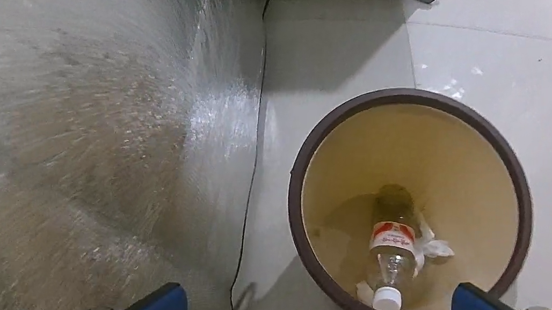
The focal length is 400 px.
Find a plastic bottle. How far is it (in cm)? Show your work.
Pixel: (396, 227)
Endpoints: (369, 247), (414, 251)
Span in the image = √((414 − 369)² + (251 − 247)²) = 45 px
True span ≈ 5.5 cm
Distance = focal length × true span / span in the image = 400 × 5.5 / 45 = 48.9 cm
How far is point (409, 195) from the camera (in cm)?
60.3
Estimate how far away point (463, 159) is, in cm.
45.0
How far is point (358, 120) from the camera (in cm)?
42.3
